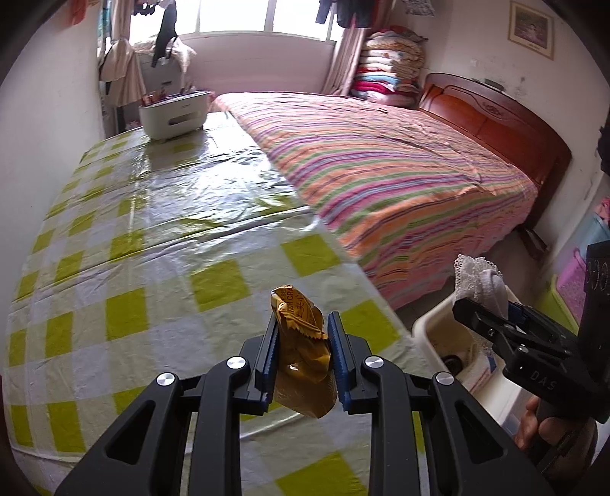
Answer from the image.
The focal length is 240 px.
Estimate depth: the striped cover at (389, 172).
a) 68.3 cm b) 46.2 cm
b
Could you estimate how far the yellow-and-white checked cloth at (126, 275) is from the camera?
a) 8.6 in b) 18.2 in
a
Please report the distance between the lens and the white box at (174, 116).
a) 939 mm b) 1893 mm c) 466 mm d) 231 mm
c
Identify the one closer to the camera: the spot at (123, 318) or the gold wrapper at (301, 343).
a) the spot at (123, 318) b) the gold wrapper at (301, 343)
b
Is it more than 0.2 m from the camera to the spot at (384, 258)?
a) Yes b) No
a
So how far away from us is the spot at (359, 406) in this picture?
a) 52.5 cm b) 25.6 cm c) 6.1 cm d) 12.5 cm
c
